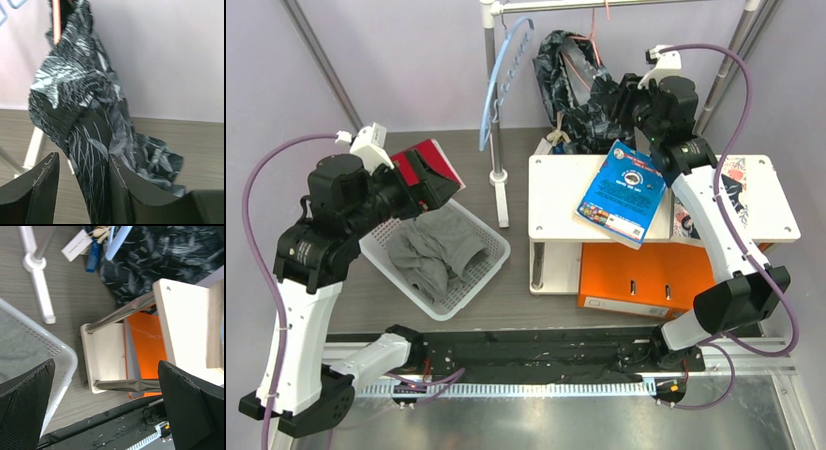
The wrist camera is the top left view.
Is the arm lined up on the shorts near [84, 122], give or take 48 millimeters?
Yes.
